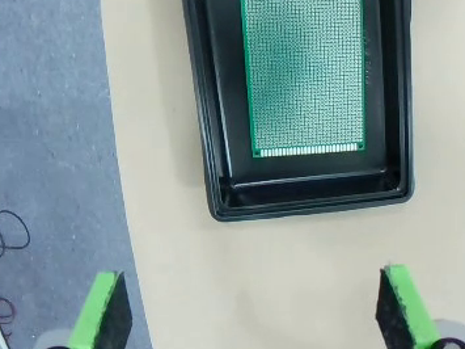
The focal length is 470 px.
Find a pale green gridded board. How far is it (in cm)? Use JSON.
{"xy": [303, 25], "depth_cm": 30.2}
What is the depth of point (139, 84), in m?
0.32
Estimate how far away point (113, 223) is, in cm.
134.1
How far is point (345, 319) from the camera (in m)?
0.38
